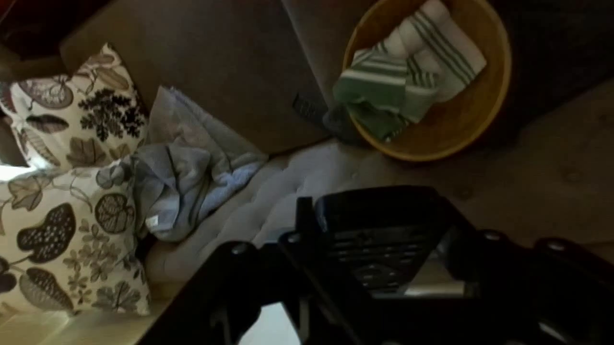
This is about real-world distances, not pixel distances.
How far is the point at (214, 194) away from the point at (69, 83)? Round it. Reply in plain English.
Best guess: 51 centimeters.
Is the camera more than 70 centimeters away from the point at (69, 83)? (Y/N)
Y.
camera to the point at (167, 96) distance pls
Round it. Reply in plain English.
Roughly 102 centimeters from the viewpoint.
What depth does the camera see the point at (135, 21) at? Round it. Reply in plain English.
About 99 centimeters.
Could you estimate how far the point at (285, 213) is from the camera? Round it. Reply in plain English.
Close to 91 centimeters.
